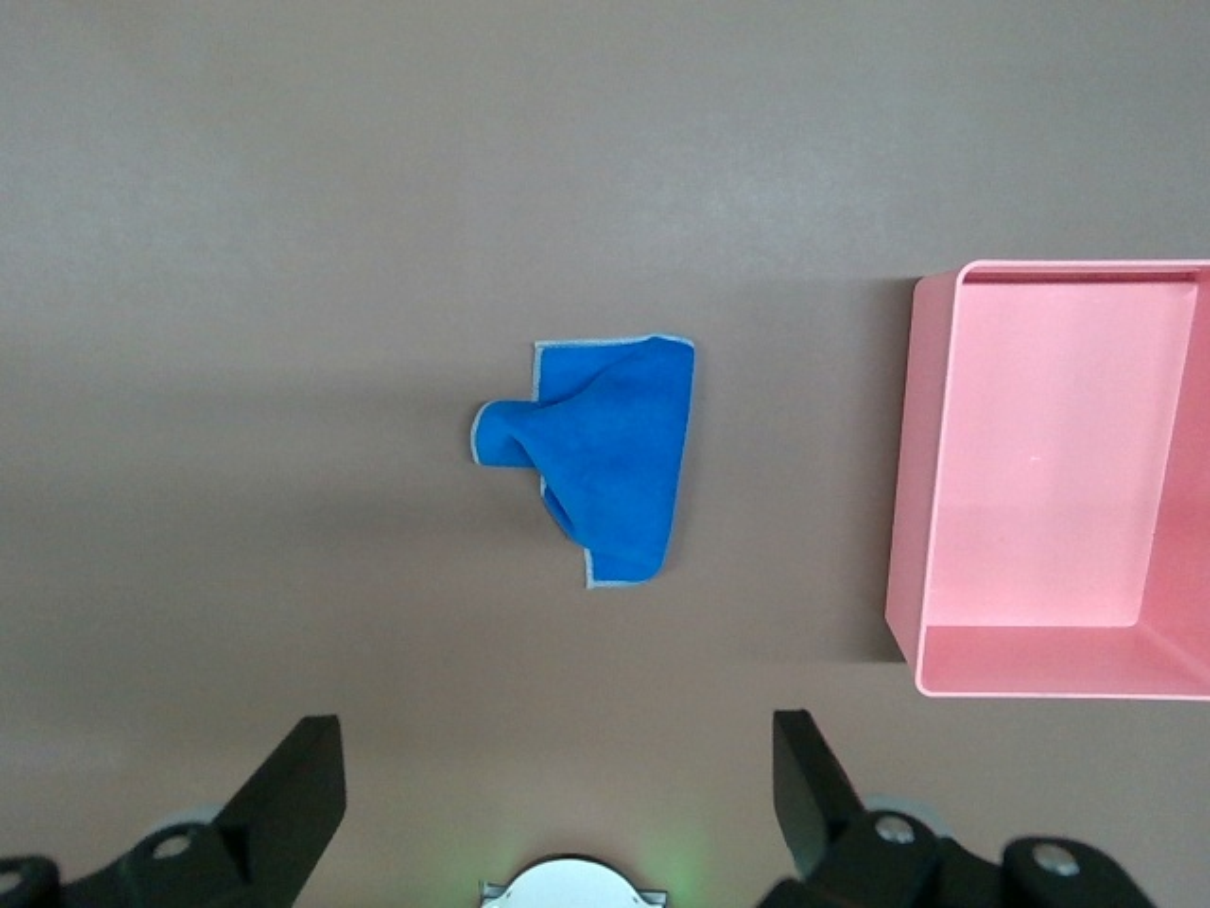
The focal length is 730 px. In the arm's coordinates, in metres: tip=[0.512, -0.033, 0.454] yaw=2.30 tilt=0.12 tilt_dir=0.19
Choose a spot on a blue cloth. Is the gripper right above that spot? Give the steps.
Blue cloth: pixel (602, 426)
Where the gripper would land: (623, 413)
Gap right in the image ≈ -0.017 m
Gap up in the image ≈ -0.009 m
Image right, in the arm's axes = (cos(yaw), sin(yaw)) = (cos(2.30), sin(2.30)) = (-0.666, 0.746)
Image up, in the arm's axes = (-sin(yaw), cos(yaw)) = (-0.746, -0.666)
Move = gap right × image right + gap up × image up = -0.017 × (-0.666, 0.746) + (-0.009) × (-0.746, -0.666) = (0.018, -0.007) m
Goal = tip + move = (0.512, -0.033) + (0.018, -0.007) = (0.530, -0.040) m
Length of the move = √(0.018² + (-0.007)²) = 0.019 m
Lined up (within 0.02 m)? 0.019 < 0.02, so yes
